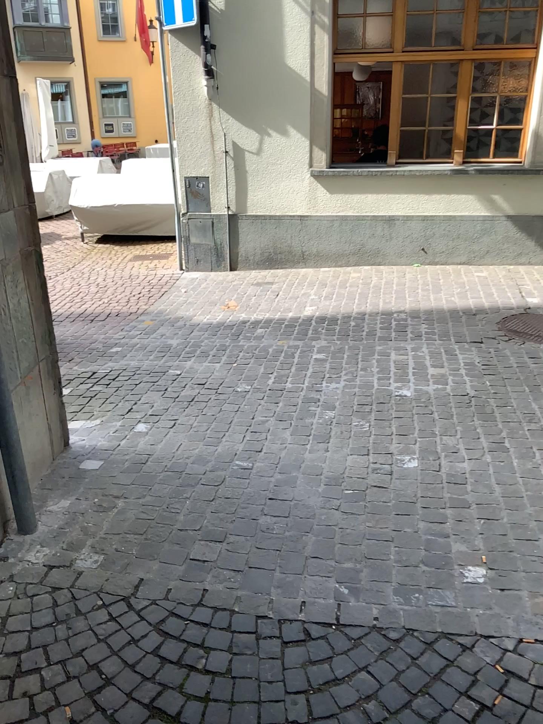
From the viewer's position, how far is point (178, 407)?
3.68 meters

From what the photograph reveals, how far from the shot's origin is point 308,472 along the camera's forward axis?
294 cm

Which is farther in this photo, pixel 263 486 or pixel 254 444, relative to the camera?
pixel 254 444

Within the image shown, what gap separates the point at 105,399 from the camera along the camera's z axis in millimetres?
3871

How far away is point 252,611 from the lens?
2062 mm

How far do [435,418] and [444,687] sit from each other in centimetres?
183

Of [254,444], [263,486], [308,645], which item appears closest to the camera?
[308,645]

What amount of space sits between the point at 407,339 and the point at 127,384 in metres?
2.19

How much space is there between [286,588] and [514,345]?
3.13m

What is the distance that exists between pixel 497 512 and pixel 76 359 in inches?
132

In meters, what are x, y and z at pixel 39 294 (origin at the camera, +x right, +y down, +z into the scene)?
(-1.16, -0.30, 3.02)

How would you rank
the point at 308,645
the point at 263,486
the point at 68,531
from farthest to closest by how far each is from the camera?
the point at 263,486
the point at 68,531
the point at 308,645

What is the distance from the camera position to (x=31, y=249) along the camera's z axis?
2871 mm

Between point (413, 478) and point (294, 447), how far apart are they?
2.14ft

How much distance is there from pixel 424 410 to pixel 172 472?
1539 mm

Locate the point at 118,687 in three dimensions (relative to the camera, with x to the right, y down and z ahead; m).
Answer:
(-0.44, 0.98, 1.76)

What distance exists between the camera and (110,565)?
226cm

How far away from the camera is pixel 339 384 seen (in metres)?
3.97

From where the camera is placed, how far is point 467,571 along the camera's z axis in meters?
2.22

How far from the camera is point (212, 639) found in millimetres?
1938

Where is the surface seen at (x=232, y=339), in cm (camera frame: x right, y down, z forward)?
(-31, -12, 491)
